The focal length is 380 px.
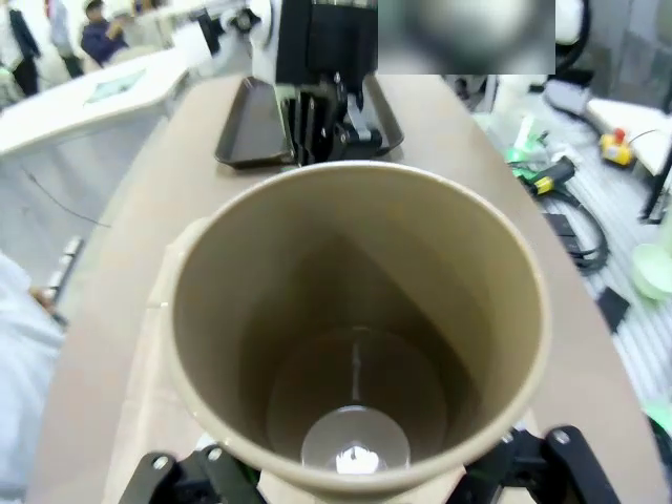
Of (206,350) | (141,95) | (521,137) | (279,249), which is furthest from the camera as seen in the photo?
(141,95)

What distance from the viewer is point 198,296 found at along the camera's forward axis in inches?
4.06

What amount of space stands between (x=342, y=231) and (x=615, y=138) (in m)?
1.022

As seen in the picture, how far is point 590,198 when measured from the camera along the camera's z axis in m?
0.713

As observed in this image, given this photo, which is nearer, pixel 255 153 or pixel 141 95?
pixel 255 153

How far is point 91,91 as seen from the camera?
1.034m

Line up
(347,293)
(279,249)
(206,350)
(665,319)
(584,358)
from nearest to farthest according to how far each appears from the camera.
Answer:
(206,350) < (279,249) < (347,293) < (584,358) < (665,319)

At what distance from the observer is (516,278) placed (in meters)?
0.098

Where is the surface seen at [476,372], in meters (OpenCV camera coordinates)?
(0.047, 0.035, 0.125)

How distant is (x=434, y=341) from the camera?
0.499 feet

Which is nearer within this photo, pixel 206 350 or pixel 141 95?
pixel 206 350

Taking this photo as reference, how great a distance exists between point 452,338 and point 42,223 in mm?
2149

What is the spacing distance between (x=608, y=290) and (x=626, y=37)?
12.681 ft

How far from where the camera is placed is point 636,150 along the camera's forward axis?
2.502 ft

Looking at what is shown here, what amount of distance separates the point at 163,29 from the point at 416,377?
4.607 m

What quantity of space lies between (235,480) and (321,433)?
0.092 m

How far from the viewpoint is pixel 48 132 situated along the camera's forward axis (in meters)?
0.878

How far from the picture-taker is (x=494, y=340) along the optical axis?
0.112 meters

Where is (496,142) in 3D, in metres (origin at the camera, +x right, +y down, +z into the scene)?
(0.381, -0.322, 0.847)

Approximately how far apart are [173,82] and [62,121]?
1.288 ft

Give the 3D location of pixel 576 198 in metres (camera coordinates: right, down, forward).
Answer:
(0.505, -0.158, 0.698)

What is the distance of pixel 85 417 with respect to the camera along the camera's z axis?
283 mm

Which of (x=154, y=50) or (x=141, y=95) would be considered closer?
(x=141, y=95)
